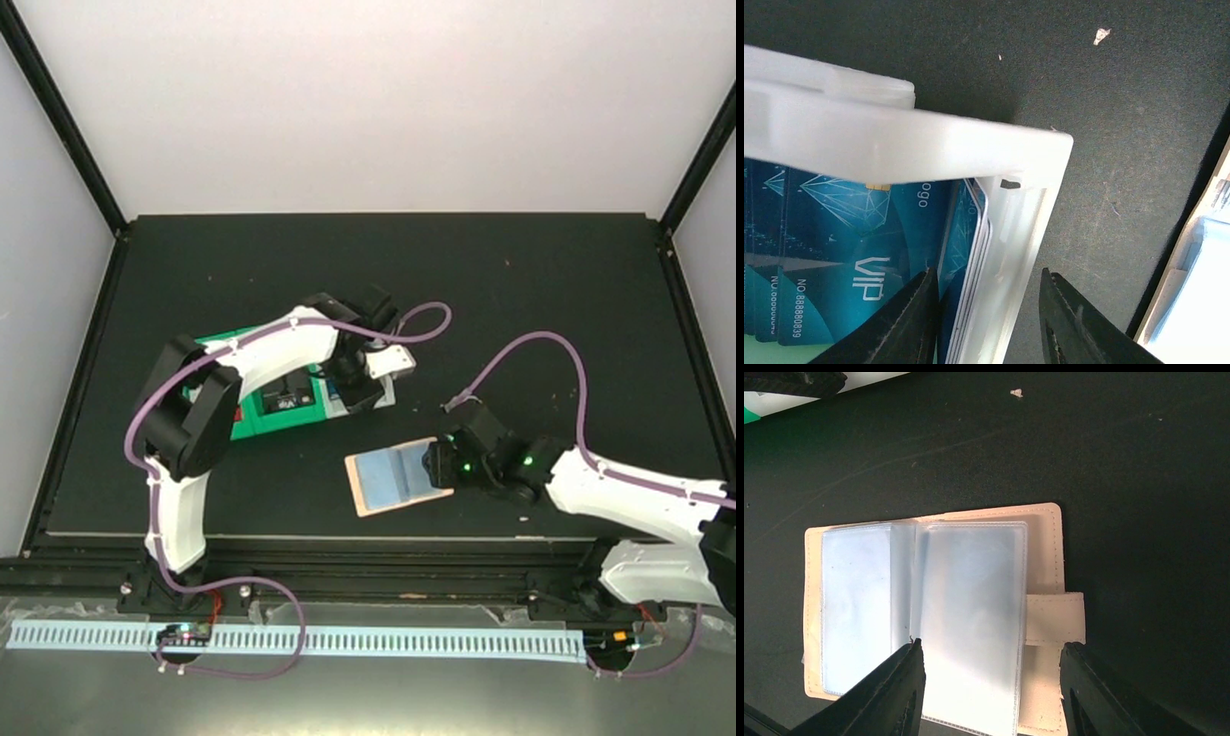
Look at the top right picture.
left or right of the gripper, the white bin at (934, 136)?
Should be left.

